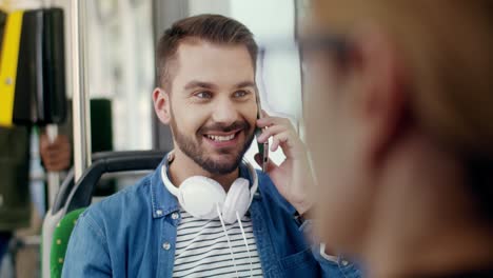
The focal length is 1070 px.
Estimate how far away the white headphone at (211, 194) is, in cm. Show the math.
Opposite edges: (162, 180), (258, 179)
Real span parallel to the image plane ~ 14.4 cm
Apparent span = sqrt((258 - 162)**2 + (180 - 179)**2) = 96 px
Depth = focal length * real span / apparent span = 1070 * 14.4 / 96 = 160.5 cm
